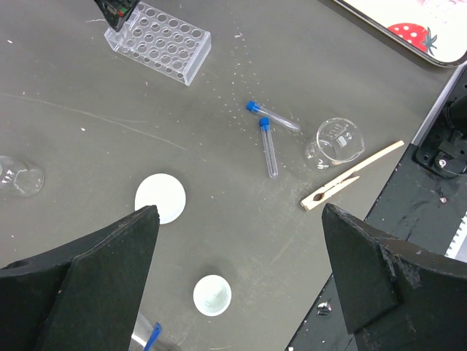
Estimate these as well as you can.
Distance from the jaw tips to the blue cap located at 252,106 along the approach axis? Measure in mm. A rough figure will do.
264mm forward.
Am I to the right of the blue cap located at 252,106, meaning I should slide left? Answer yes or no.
No.
